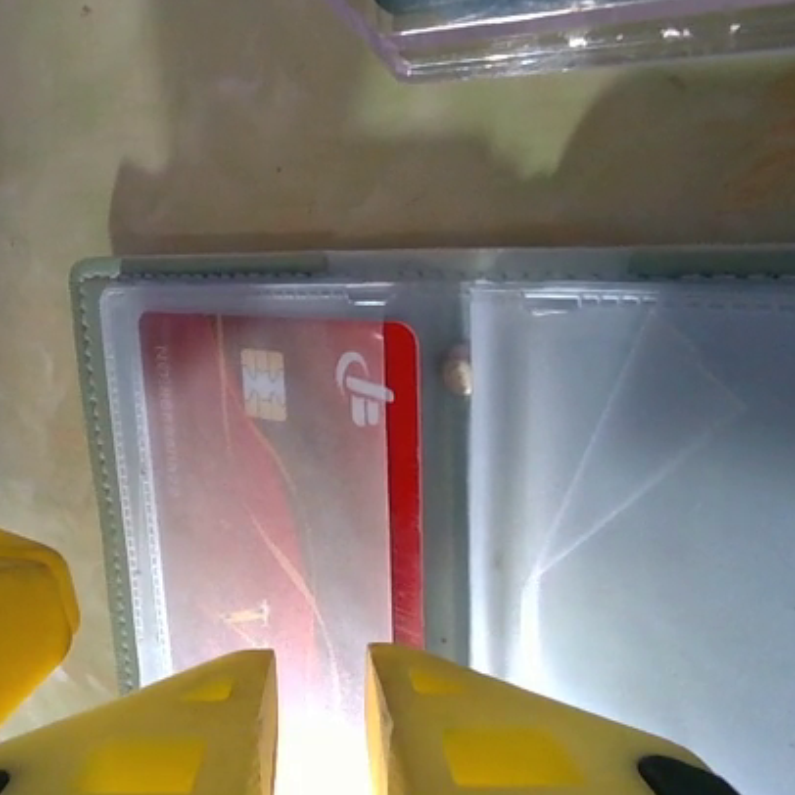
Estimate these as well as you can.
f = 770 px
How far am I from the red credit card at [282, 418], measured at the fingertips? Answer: ~3.9 cm
